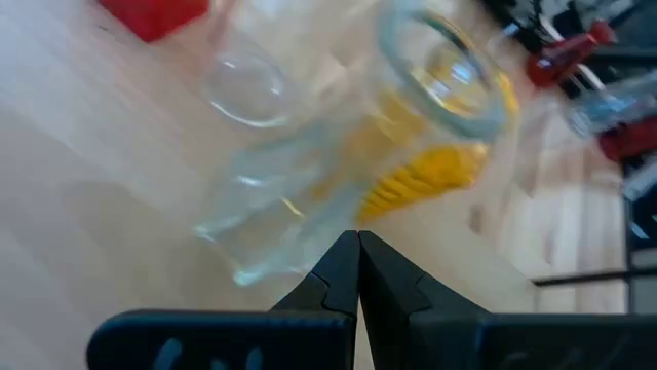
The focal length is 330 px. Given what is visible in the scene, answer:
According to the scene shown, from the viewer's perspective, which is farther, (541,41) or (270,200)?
(541,41)

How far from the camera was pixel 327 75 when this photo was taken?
30.4cm

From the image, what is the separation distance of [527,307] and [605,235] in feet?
0.777

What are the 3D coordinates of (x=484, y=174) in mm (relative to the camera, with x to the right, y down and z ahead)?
(170, -15, 367)

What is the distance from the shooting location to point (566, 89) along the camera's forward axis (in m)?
0.569

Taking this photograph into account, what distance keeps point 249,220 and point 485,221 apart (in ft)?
0.855

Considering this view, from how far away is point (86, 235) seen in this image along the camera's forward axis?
13.5 centimetres

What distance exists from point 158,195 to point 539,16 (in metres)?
0.635

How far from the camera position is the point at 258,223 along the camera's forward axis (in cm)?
17.3

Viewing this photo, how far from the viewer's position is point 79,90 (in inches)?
6.12

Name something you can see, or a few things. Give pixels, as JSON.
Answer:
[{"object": "clear flared vase", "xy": [287, 206]}]

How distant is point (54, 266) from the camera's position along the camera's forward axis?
12.7 cm

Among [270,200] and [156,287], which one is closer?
[156,287]

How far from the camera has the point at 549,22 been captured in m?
0.543

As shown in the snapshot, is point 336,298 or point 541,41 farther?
point 541,41

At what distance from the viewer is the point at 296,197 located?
187 millimetres

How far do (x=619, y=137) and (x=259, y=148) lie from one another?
25.10 inches

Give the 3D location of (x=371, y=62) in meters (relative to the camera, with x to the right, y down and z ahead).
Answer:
(0.042, -0.130, 0.342)
